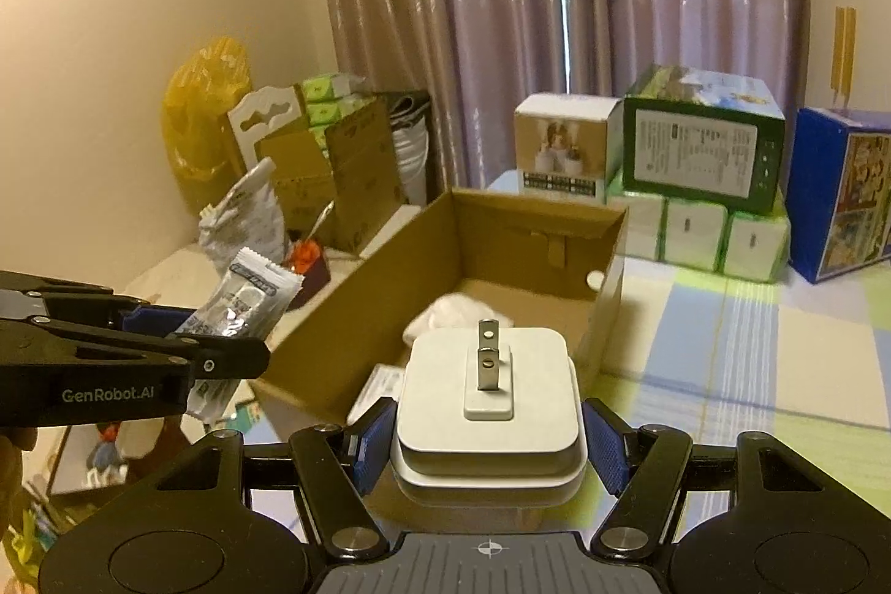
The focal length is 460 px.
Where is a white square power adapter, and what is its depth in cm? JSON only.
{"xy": [488, 424], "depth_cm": 12.0}
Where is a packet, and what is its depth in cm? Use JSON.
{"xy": [253, 294], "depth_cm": 20.0}
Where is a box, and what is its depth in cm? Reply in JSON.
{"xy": [699, 133], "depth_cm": 48.3}
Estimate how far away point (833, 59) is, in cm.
78.1
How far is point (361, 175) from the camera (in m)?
1.326
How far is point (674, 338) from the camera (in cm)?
48.5
